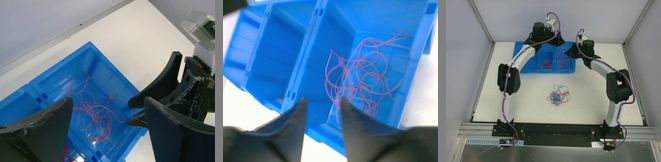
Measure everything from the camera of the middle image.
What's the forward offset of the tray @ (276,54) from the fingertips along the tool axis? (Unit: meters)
0.189 meters
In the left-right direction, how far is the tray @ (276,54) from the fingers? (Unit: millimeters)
114 millimeters left
